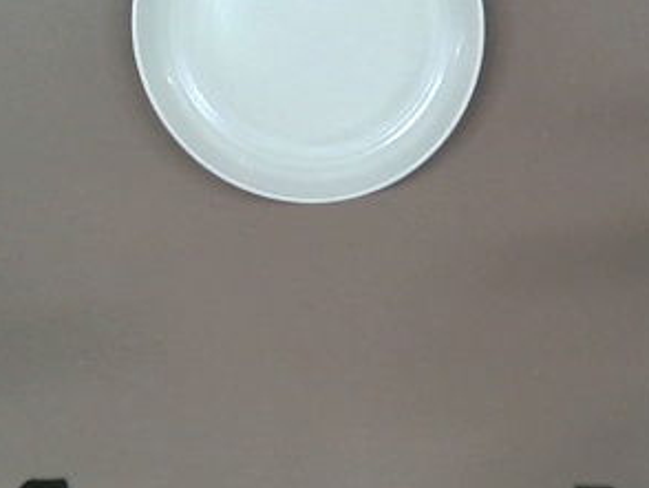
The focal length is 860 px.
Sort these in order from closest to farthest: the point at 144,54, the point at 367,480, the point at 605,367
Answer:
the point at 144,54, the point at 605,367, the point at 367,480

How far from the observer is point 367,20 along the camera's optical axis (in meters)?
0.491

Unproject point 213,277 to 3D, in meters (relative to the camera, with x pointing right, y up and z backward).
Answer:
(-0.071, -0.021, -0.558)

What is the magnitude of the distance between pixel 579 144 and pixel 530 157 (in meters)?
0.031

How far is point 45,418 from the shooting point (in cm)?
60.0

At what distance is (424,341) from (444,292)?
0.037 m

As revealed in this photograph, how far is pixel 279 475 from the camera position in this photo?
60.5 centimetres

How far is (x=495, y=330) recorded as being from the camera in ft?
1.832

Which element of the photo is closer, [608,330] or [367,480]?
[608,330]

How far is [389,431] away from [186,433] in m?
0.138

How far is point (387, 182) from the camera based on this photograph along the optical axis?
20.00 inches

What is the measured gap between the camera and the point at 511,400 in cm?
57.5

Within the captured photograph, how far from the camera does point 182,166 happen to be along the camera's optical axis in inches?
21.02

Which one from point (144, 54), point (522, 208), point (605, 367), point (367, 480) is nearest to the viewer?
point (144, 54)

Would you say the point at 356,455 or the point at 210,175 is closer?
the point at 210,175

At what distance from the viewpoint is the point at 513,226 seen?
533 millimetres

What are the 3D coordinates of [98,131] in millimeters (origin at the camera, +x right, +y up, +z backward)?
(-138, 69, -529)

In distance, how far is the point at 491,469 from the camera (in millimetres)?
594

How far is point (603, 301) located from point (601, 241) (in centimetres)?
4.2

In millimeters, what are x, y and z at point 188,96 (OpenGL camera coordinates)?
(-80, 88, -507)

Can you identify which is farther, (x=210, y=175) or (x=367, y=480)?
(x=367, y=480)

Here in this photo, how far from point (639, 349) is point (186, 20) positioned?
1.168 feet

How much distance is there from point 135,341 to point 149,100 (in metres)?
0.161
